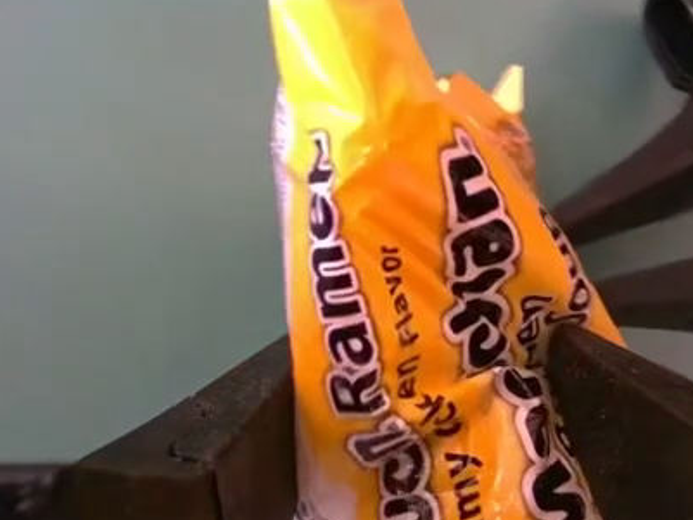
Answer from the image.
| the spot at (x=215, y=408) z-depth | 7.3 centimeters |
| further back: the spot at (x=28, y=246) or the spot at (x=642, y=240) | the spot at (x=642, y=240) |
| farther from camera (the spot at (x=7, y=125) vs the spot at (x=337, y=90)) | the spot at (x=7, y=125) |
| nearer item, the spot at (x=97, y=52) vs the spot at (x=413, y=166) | the spot at (x=413, y=166) |
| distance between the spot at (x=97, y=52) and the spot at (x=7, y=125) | 2.6 centimeters |
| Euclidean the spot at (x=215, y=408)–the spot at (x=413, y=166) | 4.4 centimeters |
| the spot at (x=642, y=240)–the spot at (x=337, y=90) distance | 14.1 centimeters |
